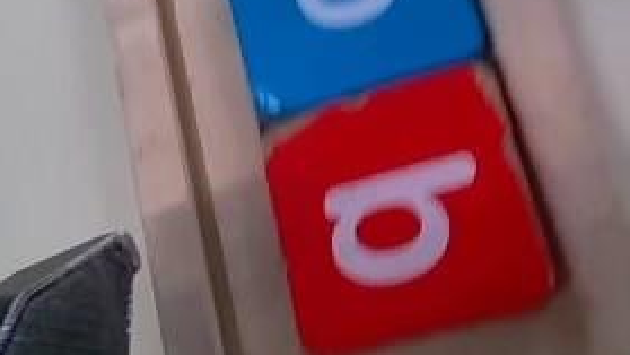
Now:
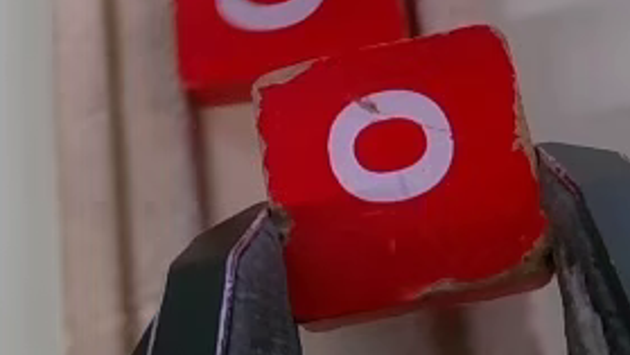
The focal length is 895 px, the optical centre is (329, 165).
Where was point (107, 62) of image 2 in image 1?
[219, 328]
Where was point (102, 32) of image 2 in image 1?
[210, 294]
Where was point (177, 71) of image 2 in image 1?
[297, 330]
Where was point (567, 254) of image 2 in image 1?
on the gripper
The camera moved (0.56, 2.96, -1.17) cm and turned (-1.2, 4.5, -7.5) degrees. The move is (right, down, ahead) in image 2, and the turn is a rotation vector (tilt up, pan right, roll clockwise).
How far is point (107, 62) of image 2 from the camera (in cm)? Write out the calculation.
In image 1: (219, 328)
Lens distortion: small
Corrected for the turn = (219, 328) rotated by (1.2, -4.5, 7.5) degrees = (128, 290)
Disparity in y = 290 - 62 = 228 px
Pixels from centre = 290 - 165 = 125 px
Depth = (focal length * move down - pixels from centre * move ahead) / disparity = (895 * 2.96 - 125 * (-1.17)) / 228 = (2649.2 - (-146.25)) / 228 = 2795.45 / 228 = 12.3 cm
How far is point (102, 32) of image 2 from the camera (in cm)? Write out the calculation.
In image 1: (210, 294)
Lens distortion: small
Corrected for the turn = (210, 294) rotated by (1.2, -4.5, 7.5) degrees = (123, 255)
Disparity in y = 255 - 32 = 223 px
Pixels from centre = 255 - 165 = 90 px
Depth = (focal length * move down - pixels from centre * move ahead) / disparity = (895 * 2.96 - 90 * (-1.17)) / 223 = (2649.2 - (-105.3)) / 223 = 2754.5 / 223 = 12.4 cm
